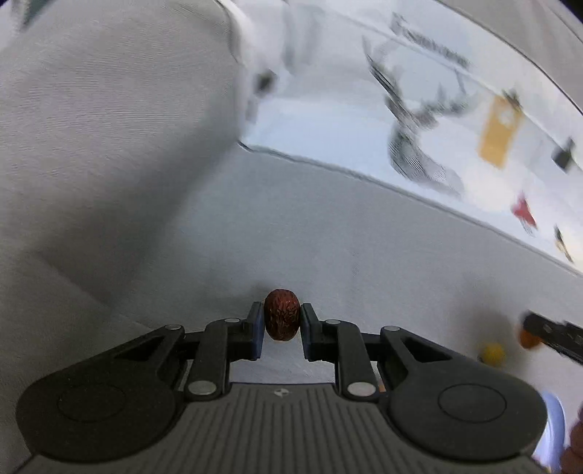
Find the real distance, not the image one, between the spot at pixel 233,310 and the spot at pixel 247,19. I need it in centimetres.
24.0 centimetres
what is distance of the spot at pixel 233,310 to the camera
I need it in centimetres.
20.2 centimetres
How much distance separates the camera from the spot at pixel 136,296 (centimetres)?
18.1 centimetres
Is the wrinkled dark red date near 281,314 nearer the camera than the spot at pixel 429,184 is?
Yep
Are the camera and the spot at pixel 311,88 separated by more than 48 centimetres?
Nope
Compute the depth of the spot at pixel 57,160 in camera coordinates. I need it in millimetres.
77 millimetres
